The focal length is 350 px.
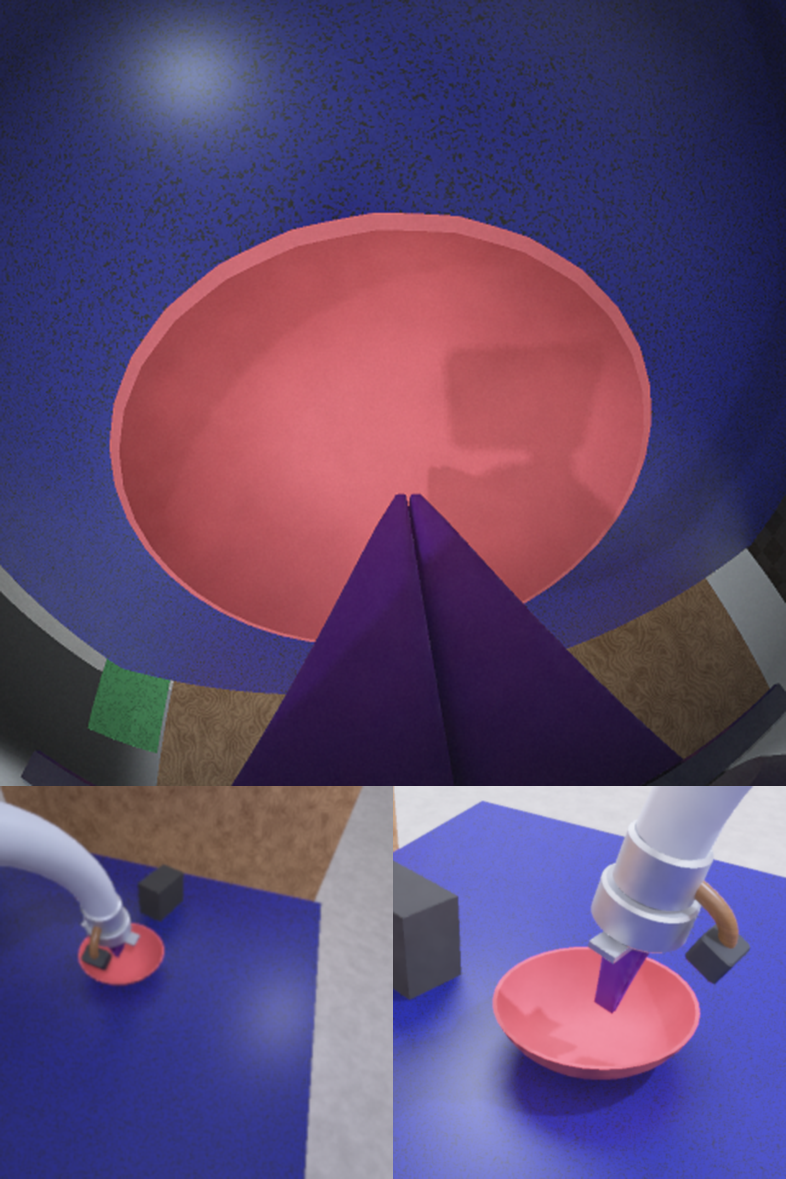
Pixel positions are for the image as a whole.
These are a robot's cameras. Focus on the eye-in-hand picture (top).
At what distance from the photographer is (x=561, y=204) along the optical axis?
0.092m

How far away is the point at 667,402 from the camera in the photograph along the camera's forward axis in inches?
5.45

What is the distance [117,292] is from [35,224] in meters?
0.048

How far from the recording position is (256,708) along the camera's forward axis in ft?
1.198

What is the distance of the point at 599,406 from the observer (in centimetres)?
9.7

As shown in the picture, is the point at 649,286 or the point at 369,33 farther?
the point at 649,286

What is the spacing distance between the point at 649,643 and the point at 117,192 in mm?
787

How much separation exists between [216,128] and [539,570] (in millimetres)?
192

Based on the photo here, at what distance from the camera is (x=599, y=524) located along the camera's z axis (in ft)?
0.360

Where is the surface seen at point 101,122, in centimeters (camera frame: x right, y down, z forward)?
(-8.8, -8.4, 5.9)

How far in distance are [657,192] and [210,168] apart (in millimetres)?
150

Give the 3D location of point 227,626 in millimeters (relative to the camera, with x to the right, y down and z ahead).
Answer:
(-113, 164, 190)

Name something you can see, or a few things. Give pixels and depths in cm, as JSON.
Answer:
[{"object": "bowl", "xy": [375, 410], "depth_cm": 11.5}]

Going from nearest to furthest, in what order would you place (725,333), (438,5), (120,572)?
(438,5) < (725,333) < (120,572)

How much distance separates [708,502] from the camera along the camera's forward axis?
0.203 meters

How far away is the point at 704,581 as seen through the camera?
0.446m

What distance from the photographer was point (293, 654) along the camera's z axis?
219 mm

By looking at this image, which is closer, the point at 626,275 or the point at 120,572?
the point at 626,275
